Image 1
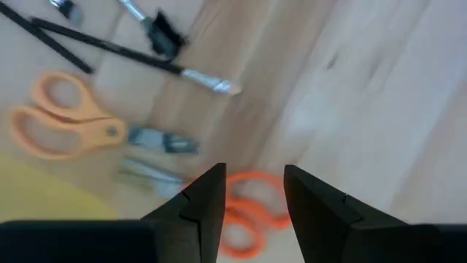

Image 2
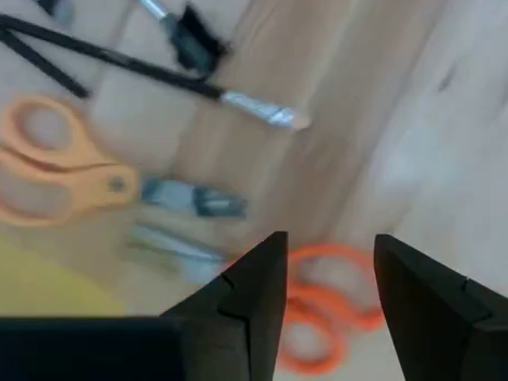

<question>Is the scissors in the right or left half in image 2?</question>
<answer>Left.</answer>
